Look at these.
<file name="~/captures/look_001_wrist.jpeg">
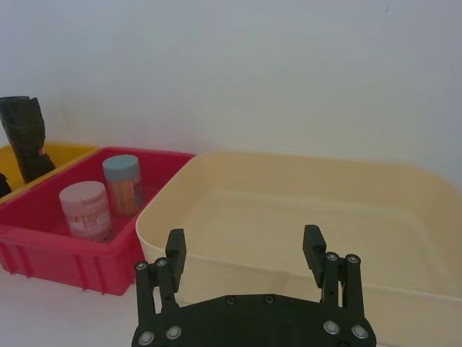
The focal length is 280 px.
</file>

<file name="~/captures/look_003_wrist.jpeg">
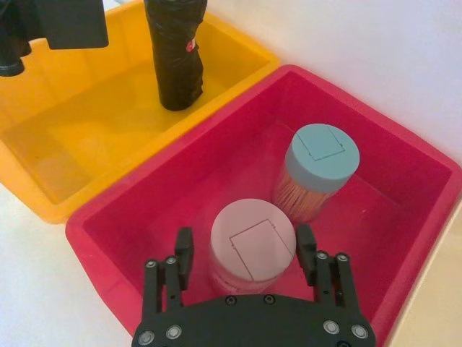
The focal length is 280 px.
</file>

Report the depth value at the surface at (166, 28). 20.6 cm
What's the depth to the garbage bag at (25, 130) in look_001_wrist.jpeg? 39.0 cm
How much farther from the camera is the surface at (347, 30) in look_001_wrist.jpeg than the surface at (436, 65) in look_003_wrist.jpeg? 13.2 cm
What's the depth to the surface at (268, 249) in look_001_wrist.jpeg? 36.1 cm
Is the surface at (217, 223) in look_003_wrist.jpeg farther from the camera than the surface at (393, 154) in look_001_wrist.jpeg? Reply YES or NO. NO
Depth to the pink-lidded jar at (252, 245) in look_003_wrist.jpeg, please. 15.4 cm
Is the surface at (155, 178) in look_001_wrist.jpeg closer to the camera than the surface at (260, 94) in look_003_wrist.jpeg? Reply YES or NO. NO
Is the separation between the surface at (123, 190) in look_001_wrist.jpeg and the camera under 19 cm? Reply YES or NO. NO
